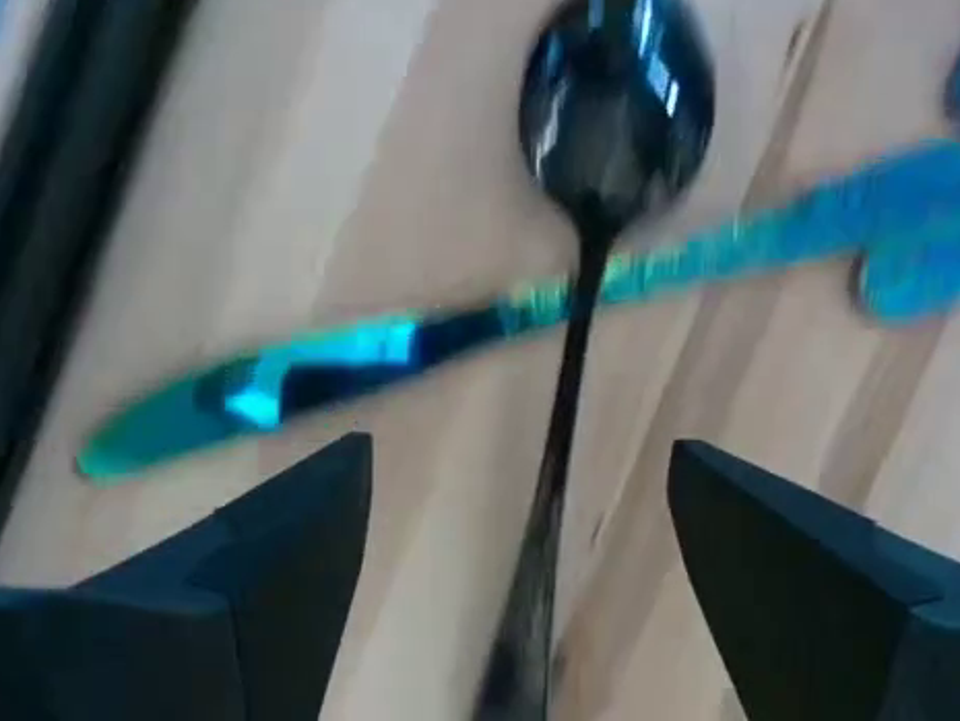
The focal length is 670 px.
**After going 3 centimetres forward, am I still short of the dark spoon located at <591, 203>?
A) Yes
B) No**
A

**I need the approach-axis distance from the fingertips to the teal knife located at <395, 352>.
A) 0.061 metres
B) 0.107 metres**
A

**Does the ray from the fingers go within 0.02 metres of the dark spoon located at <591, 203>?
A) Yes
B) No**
B

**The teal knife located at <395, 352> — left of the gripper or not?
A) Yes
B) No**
A

